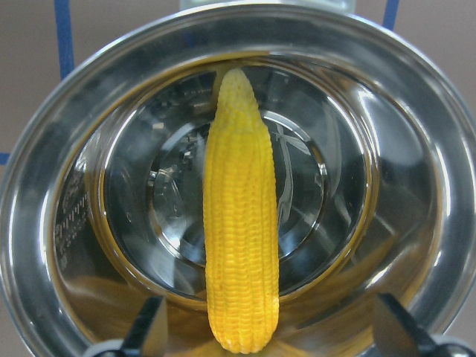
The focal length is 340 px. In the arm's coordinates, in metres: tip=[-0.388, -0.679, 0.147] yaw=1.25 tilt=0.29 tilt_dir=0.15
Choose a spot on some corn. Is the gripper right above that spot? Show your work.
Corn: at (240, 216)
Spot straight below the gripper: (248, 244)
Error right in the picture ≈ -0.005 m
Error up in the picture ≈ 0.019 m
Picture right, in the arm's axes = (cos(yaw), sin(yaw)) = (cos(1.25), sin(1.25)) = (0.315, 0.949)
Picture up, in the arm's axes = (-sin(yaw), cos(yaw)) = (-0.949, 0.315)
Move = error right × picture right + error up × picture up = -0.005 × (0.315, 0.949) + 0.019 × (-0.949, 0.315) = (-0.020, 0.001) m
New position = tip + move = (-0.388, -0.679) + (-0.020, 0.001) = (-0.408, -0.678) m
Length of the move = √((-0.020)² + 0.001²) = 0.02002 m
Lined up (within 0.02 m)? 0.02002 ≥ 0.02, so no
